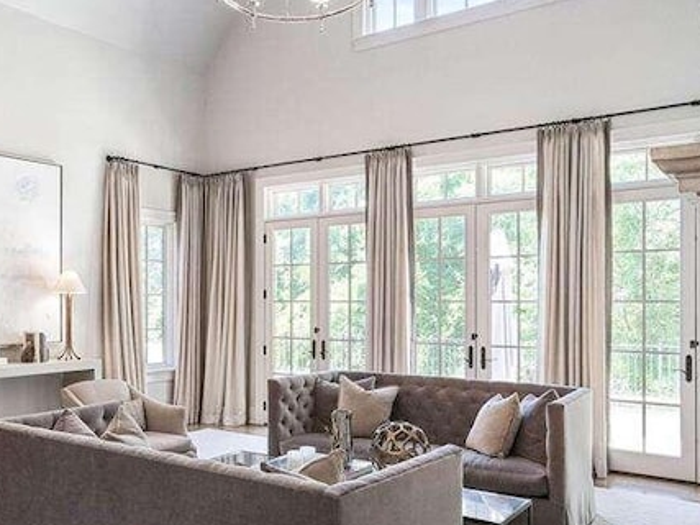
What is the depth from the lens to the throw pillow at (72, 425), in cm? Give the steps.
Edges: (52, 427), (98, 437)
Real size parallel to the image plane ≈ 21.9 cm
Size in pixels = sqrt((98 - 52)^2 + (437 - 427)^2) = 47 px
Focal length ≈ 700 px
Depth = focal length * real size / size in pixels = 700 * 21.9 / 47 = 326.2 cm
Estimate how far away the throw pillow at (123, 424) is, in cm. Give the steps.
Edges: (101, 437), (147, 437)
Real size parallel to the image plane ≈ 27.0 cm
Size in pixels = 147 - 101 = 46 px
Depth = focal length * real size / size in pixels = 700 * 27.0 / 46 = 410.9 cm
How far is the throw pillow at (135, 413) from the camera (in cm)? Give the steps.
Edges: (124, 401), (146, 429)
Real size parallel to the image plane ≈ 26.8 cm
Size in pixels = sqrt((146 - 124)^2 + (429 - 401)^2) = 36 px
Depth = focal length * real size / size in pixels = 700 * 26.8 / 36 = 521.1 cm
